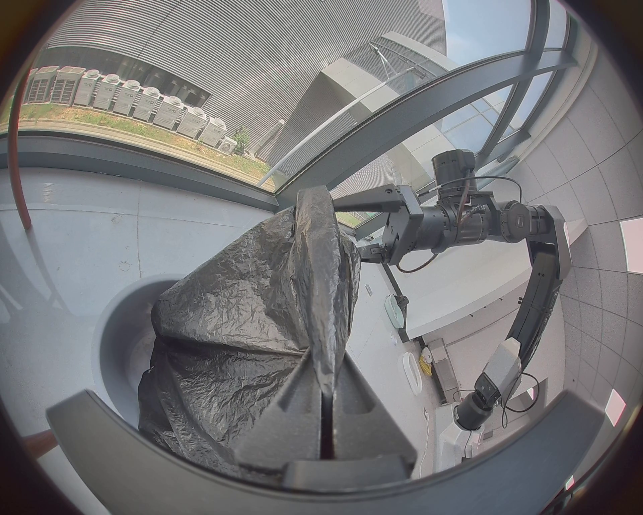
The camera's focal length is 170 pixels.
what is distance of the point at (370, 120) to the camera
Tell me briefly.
Somewhere near 659 mm.
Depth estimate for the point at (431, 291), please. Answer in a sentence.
The camera is 2548 mm from the point at (431, 291).
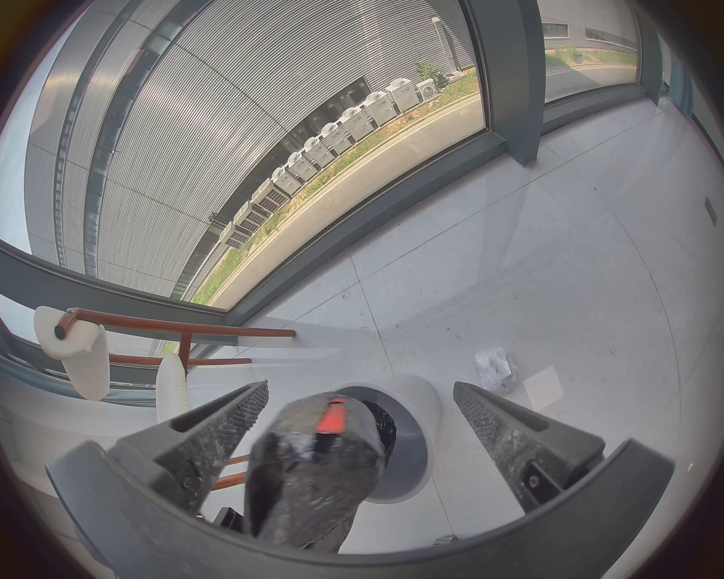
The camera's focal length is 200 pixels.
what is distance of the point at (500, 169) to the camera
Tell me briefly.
Somewhere near 464 mm.
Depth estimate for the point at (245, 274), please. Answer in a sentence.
The camera is 743 mm from the point at (245, 274).
